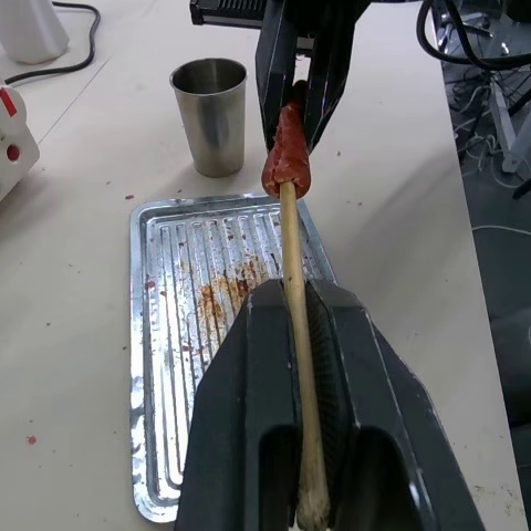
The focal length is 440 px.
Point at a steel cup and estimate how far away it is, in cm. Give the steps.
Position in the image: (210, 116)
Edges: (207, 59), (207, 176)
Span in the image = 176 − 59 = 117 px
Physical span ≈ 9.6 cm
Distance = focal length × physical span / span in the image = 440 × 9.6 / 117 = 36.1 cm
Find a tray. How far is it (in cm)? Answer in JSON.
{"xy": [170, 366], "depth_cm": 25.7}
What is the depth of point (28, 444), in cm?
23.8
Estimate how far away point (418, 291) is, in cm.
27.5
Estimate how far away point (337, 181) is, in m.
0.35
